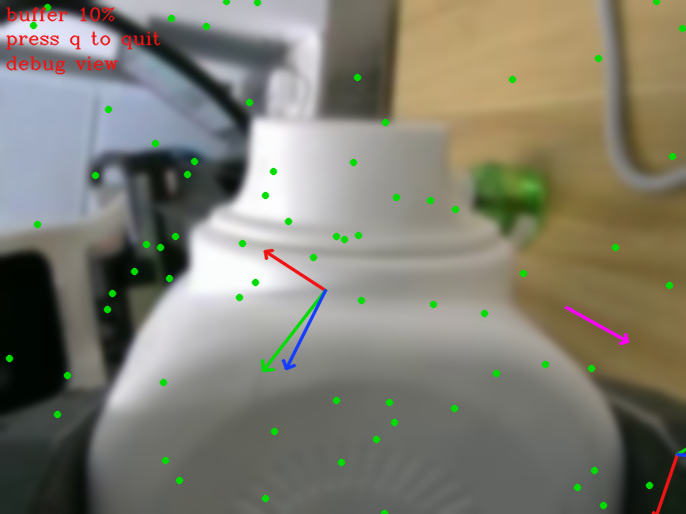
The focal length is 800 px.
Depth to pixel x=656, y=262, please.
about 34.2 cm
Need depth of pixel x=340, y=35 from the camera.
about 8.7 cm
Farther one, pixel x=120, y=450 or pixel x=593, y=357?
pixel x=593, y=357
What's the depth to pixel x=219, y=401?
about 7.4 cm
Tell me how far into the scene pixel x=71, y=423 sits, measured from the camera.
about 8.1 cm
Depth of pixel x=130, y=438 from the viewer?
about 7.5 cm
